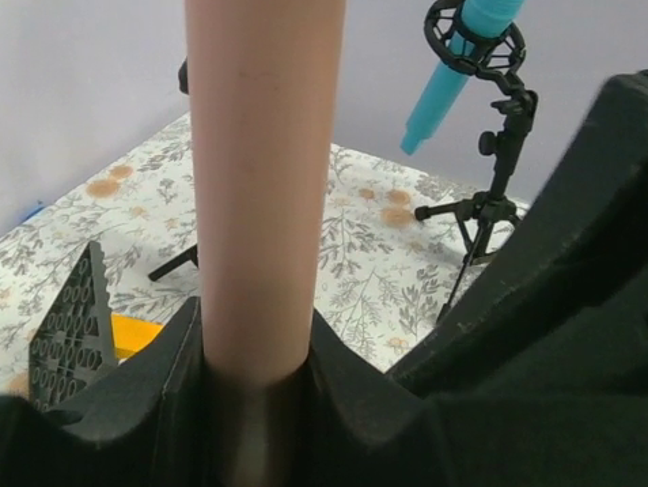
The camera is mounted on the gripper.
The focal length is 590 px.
**Point column 139, row 197 to point column 453, row 230, how far, in cm? Roughly is fine.**
37 cm.

**Check if point column 631, row 99 is closer to camera than point column 139, row 197. Answer yes or no.**
Yes.

**What's the range from the camera to point column 381, row 112, in cm? Roughly is fine.**
83 cm.

**Tell me how far it is between point column 631, row 99 and point column 381, row 112. Report lengths in cm. Roughly is fine.**
71 cm.

